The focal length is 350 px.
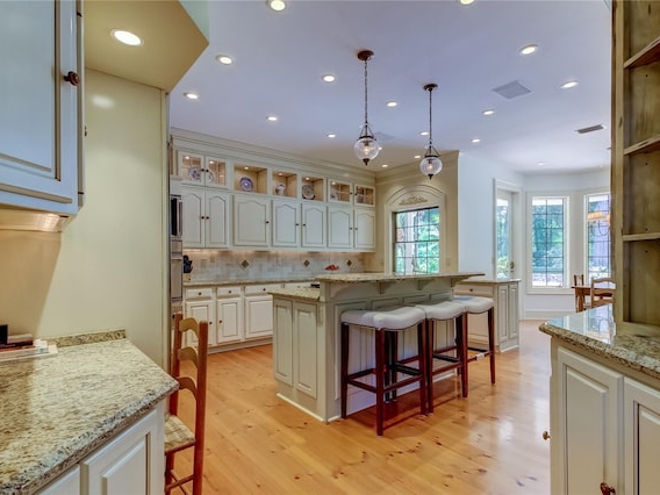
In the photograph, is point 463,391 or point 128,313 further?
point 463,391

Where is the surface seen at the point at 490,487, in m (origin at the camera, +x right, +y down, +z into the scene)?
(0.88, 1.32, 1.93)

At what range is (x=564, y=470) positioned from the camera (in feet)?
4.31

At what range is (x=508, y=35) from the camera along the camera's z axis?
255 centimetres

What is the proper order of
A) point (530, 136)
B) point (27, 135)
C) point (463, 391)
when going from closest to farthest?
point (27, 135)
point (463, 391)
point (530, 136)

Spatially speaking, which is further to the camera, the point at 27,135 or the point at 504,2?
the point at 504,2

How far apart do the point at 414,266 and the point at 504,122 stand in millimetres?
2847

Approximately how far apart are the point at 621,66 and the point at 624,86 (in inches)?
3.3

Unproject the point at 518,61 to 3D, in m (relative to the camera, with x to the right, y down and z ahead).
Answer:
(1.56, -1.54, 2.90)

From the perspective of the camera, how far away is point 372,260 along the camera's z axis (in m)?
6.83

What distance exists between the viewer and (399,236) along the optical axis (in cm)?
656

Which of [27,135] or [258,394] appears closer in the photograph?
[27,135]

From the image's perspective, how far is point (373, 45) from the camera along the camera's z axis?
2.67 m

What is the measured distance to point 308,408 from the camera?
9.46 ft

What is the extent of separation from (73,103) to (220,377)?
3.26m

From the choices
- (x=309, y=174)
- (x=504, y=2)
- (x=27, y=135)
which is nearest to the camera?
(x=27, y=135)

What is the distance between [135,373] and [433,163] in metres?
3.05

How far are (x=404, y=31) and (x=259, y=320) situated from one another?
385 centimetres

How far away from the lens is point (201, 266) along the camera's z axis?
4942 millimetres

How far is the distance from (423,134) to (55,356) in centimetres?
444

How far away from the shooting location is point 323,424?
2664mm

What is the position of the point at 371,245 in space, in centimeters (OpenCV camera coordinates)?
(78, -3, 668)

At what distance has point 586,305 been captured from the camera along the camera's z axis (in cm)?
576
